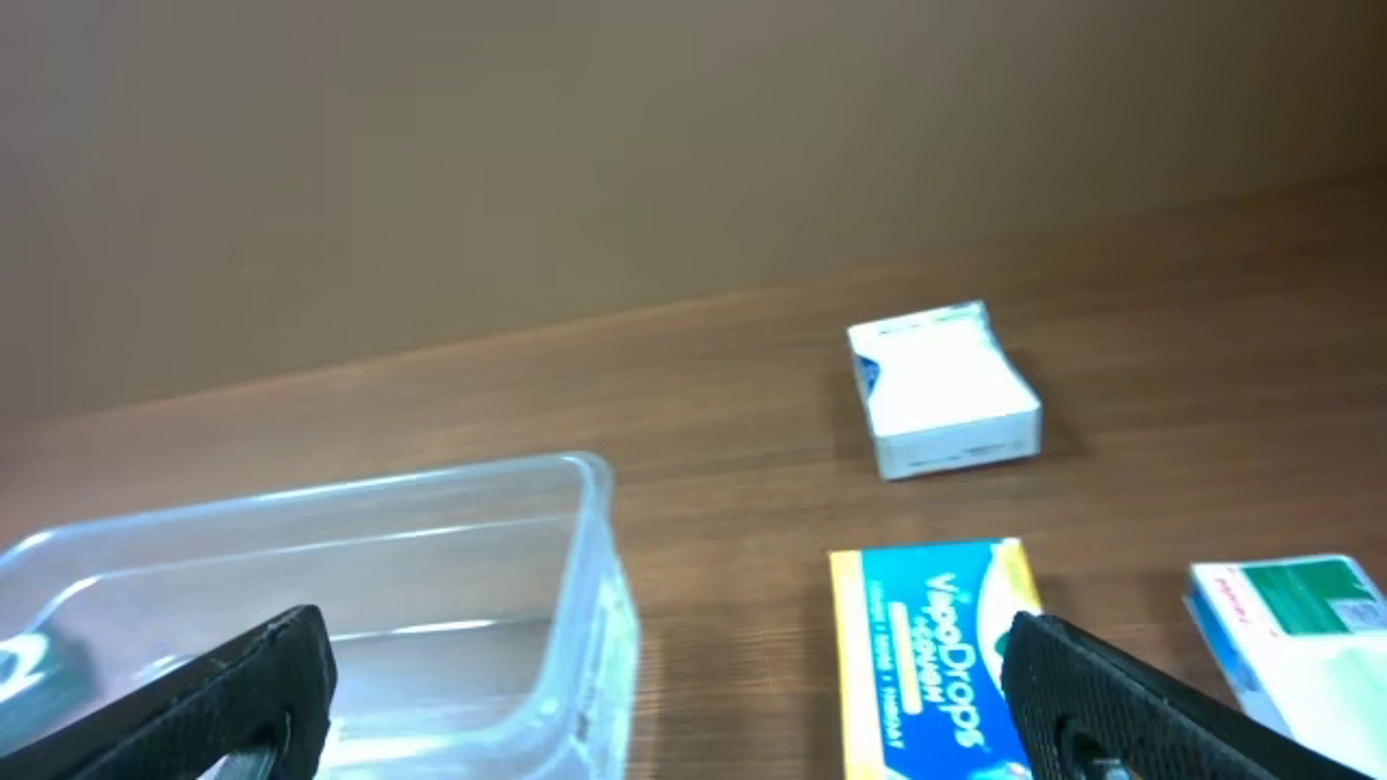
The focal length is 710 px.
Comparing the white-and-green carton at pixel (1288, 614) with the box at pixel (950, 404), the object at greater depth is the box.
